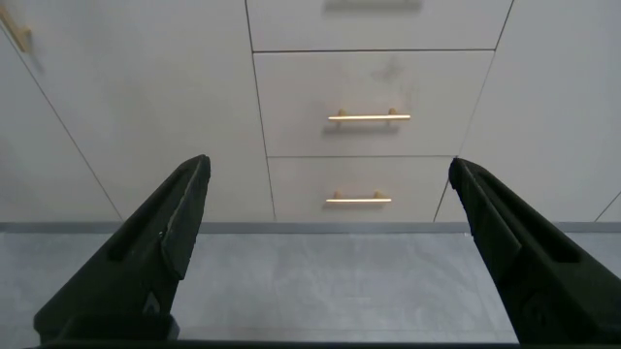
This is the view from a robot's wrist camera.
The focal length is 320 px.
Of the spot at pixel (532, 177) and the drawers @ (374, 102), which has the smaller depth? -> The drawers @ (374, 102).
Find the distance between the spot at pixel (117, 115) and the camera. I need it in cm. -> 62 cm.
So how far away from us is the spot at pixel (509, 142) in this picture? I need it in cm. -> 67 cm.
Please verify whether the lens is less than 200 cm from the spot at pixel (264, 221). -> Yep.
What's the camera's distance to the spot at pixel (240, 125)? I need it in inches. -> 25 in.
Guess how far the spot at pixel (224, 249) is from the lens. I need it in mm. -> 855 mm.
